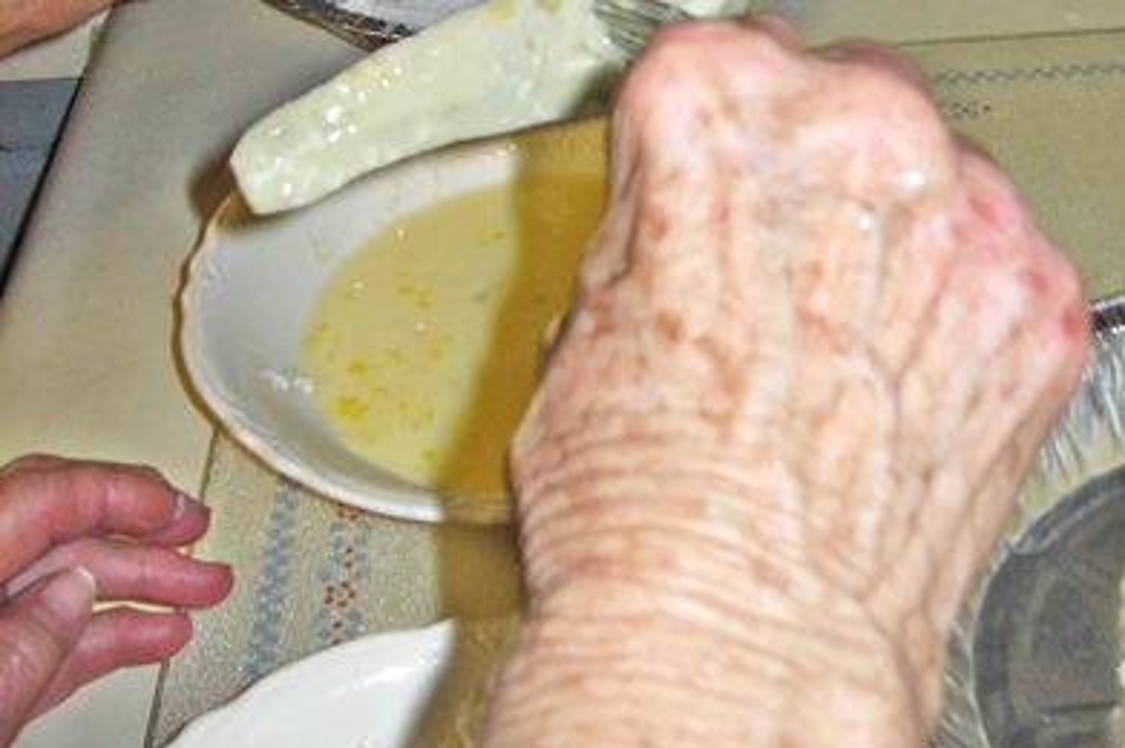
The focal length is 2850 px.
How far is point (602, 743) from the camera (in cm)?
60.1
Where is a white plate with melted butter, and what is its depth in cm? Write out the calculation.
Position in the image: (395, 320)
Opposite edges: (234, 438), (602, 159)
Span in the image = √((602 - 234)² + (438 - 159)²) = 462 px
Physical span ≈ 15.3 cm
Distance = focal length · physical span / span in the image = 2850 · 15.3 / 462 = 94.4 cm
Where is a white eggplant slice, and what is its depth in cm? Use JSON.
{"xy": [490, 64], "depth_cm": 86.6}
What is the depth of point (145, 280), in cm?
98.3
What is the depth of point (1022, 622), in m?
0.84
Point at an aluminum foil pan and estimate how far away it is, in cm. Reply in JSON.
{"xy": [1074, 573], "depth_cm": 85.7}
